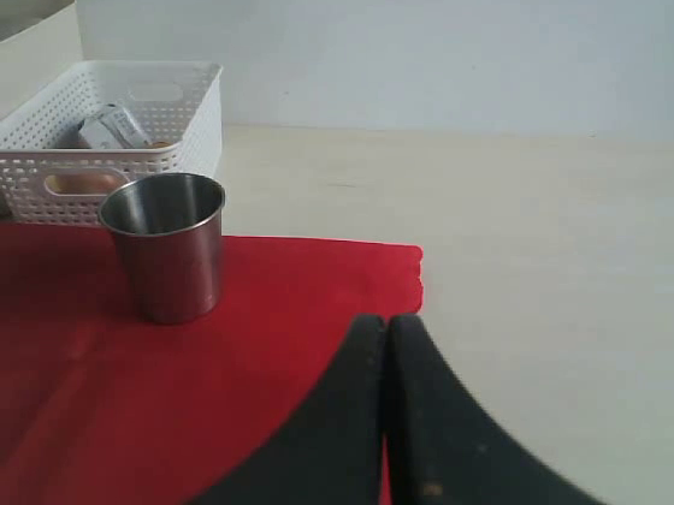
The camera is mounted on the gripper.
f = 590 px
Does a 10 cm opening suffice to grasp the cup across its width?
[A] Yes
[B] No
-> [A] Yes
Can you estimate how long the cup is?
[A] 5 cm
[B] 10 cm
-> [B] 10 cm
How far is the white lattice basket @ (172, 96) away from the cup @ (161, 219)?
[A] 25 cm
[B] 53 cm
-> [A] 25 cm
